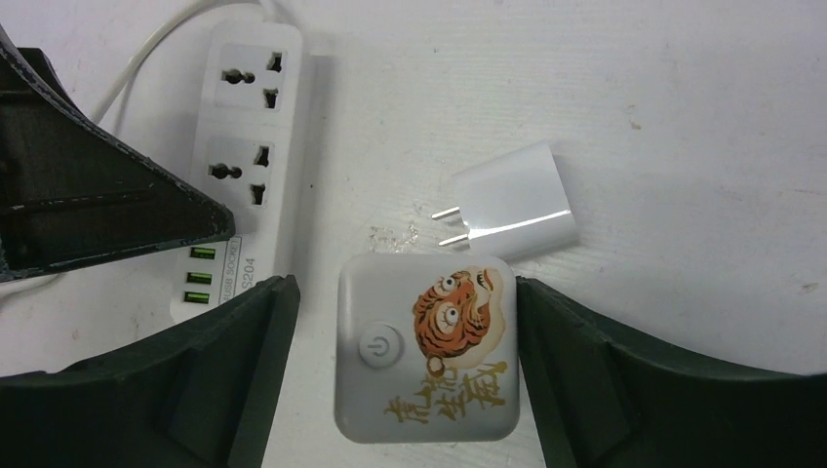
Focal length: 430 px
### If the right half of the photo were blacked out, could you still see the socket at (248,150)?
Yes.

### If this photo were mirrored left to right, would the socket end up on the right half?
Yes.

